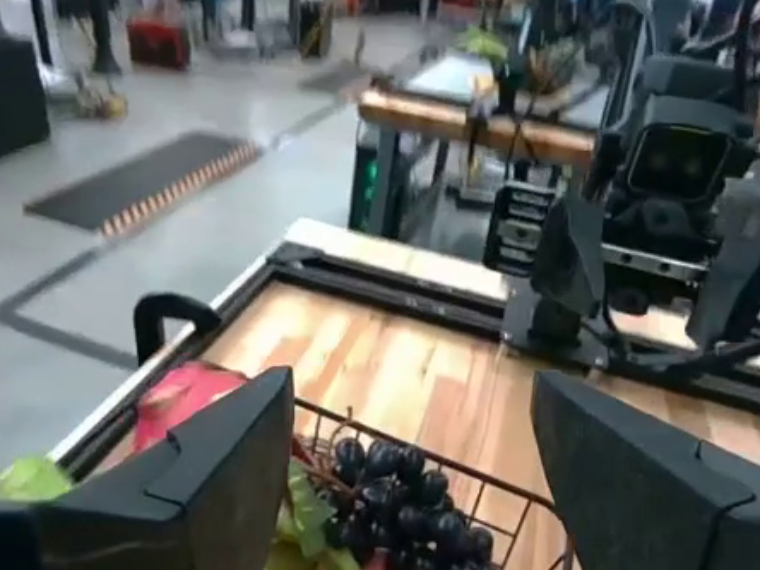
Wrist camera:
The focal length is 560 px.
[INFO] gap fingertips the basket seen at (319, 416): 42 cm
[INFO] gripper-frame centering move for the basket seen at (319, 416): 6 cm to the left / 22 cm down
